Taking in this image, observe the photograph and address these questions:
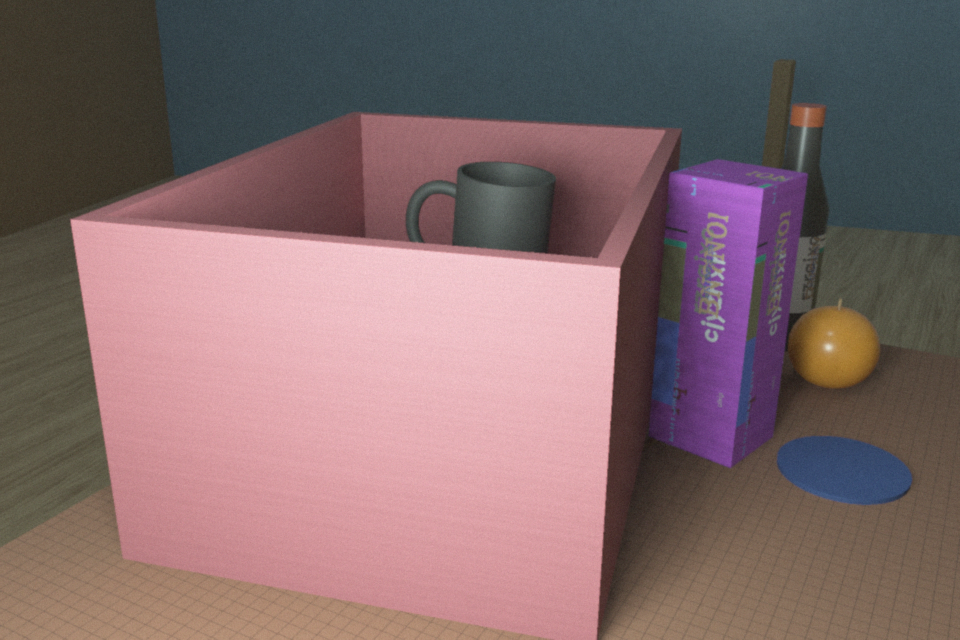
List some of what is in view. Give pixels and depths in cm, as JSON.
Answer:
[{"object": "coaster", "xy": [844, 470], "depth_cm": 69.6}]

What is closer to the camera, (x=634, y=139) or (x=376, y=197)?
(x=634, y=139)

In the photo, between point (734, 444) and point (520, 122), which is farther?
point (520, 122)

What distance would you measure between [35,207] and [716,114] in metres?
2.971

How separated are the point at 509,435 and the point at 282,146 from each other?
0.343 metres

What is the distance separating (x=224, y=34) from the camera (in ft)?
15.232

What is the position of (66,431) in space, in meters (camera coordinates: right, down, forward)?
(-1.016, 0.274, 2.317)

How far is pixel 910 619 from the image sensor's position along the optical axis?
54.6 cm

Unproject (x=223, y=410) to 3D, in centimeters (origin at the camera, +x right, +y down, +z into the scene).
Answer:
(-14.5, 5.1, 53.3)

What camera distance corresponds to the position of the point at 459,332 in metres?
0.476

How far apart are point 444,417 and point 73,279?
10.646 feet

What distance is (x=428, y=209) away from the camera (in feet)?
2.874

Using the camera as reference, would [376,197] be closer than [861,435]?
No

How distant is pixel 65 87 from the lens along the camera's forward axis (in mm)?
4147

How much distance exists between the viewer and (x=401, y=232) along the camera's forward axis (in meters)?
0.891

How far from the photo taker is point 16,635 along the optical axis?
52.8 cm

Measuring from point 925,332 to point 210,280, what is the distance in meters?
2.910

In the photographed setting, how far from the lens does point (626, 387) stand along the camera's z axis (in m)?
0.540
